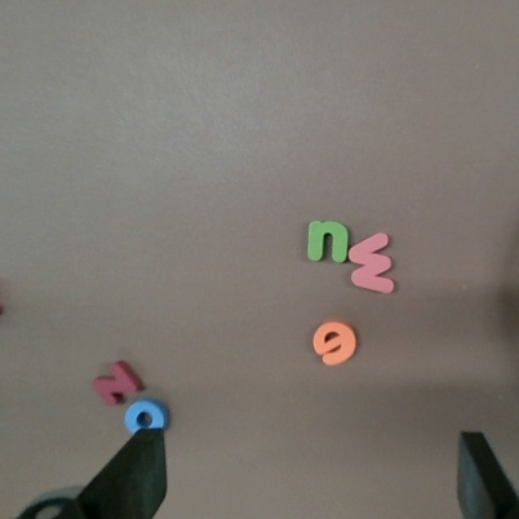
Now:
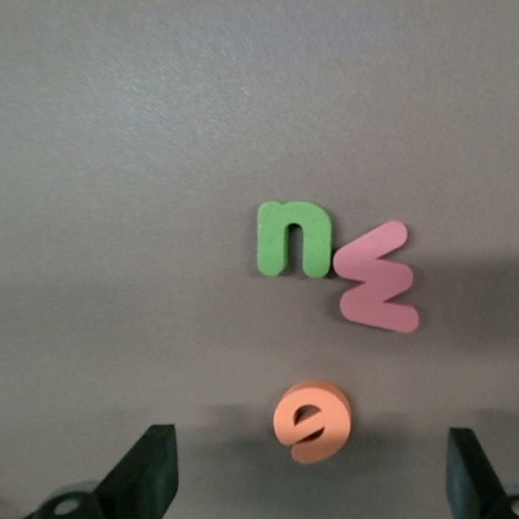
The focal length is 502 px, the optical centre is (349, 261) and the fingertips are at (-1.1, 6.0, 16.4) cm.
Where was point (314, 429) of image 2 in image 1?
[335, 345]
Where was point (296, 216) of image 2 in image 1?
[329, 229]
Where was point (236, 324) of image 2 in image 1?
[293, 287]
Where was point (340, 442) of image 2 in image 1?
[349, 353]
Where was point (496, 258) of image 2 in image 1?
[436, 254]
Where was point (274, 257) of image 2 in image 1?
[316, 251]
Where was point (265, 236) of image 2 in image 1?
[312, 240]
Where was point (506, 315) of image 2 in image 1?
[442, 285]
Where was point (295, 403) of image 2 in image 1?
[325, 330]
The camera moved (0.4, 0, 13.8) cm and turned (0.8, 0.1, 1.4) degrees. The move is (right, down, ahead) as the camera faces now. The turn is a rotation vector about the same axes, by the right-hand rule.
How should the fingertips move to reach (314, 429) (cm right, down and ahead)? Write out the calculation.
In image 1: (335, 345)
Lens distortion: small
Without the rotation = (335, 345) rotated by (-0.8, -0.1, -1.4) degrees = (336, 353)
Parallax in y = 353 - 429 = -76 px
Pixels from centre = 353 - 261 = 92 px
Depth = (focal length * move down - pixels from centre * move ahead) / parallax = (502 * 0 - 92 * 13.8) / (-76) = (0 - 1269.6) / (-76) = -1269.6 / (-76) = 16.7 cm
Right of the camera = (x - centre x) * depth / focal length = (314 - 349) * 16.7 / 502 = -1.2 cm
Down from the camera = (y - centre y) * depth / focal length = (429 - 261) * 16.7 / 502 = 5.6 cm
Offset = (right, down, depth) - fingertips = (-1.2, 5.6, 16.7) - (-1.1, 6.0, 16.4) = (-0.1, -0.4, 0.3) cm
If I closed now, would that point be between the fingertips? yes
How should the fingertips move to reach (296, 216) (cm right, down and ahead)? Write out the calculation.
In image 1: (329, 229)
Lens distortion: small
Without the rotation = (329, 229) rotated by (-0.8, -0.1, -1.4) degrees = (327, 237)
Parallax in x = 327 - 296 = 31 px
Pixels from centre = 327 - 349 = -22 px
Depth = (focal length * move right - pixels from centre * move ahead) / parallax = (502 * 0.4 - (-22) * 13.8) / 31 = (200.8 - (-303.6)) / 31 = 504.4 / 31 = 16.3 cm
Right of the camera = (x - centre x) * depth / focal length = (296 - 349) * 16.3 / 502 = -1.7 cm
Down from the camera = (y - centre y) * depth / focal length = (216 - 261) * 16.3 / 502 = -1.5 cm
Offset = (right, down, depth) - fingertips = (-1.7, -1.5, 16.3) - (-1.1, 6.0, 16.4) = (-0.6, -7.5, -0.1) cm
If I closed now, would that point be between the fingertips? no
